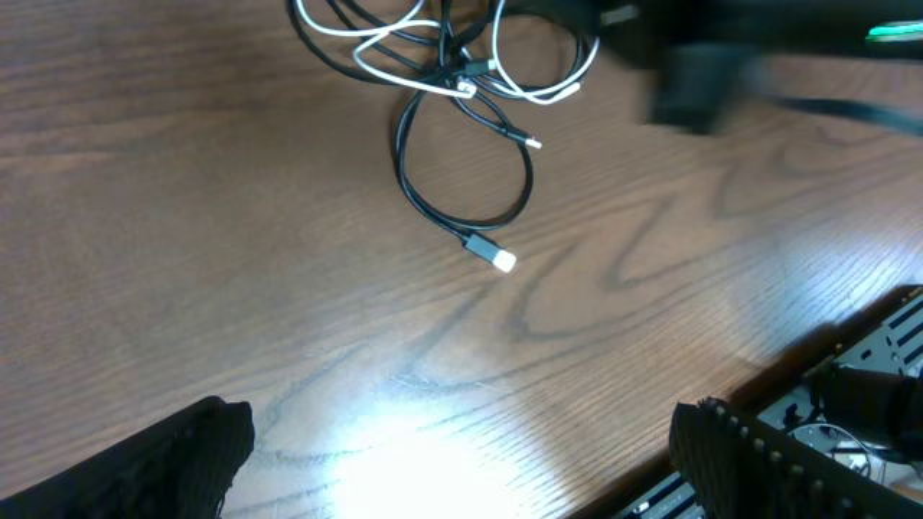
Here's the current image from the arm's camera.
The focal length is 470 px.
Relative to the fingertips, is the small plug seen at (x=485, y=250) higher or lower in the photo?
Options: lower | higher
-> higher
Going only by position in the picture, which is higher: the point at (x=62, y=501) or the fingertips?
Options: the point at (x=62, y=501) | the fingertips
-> the fingertips
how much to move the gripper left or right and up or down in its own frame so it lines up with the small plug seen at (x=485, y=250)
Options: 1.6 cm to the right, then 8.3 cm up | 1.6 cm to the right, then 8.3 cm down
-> 1.6 cm to the right, then 8.3 cm down
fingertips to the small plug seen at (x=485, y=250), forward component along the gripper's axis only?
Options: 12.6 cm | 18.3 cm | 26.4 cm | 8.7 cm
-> 26.4 cm
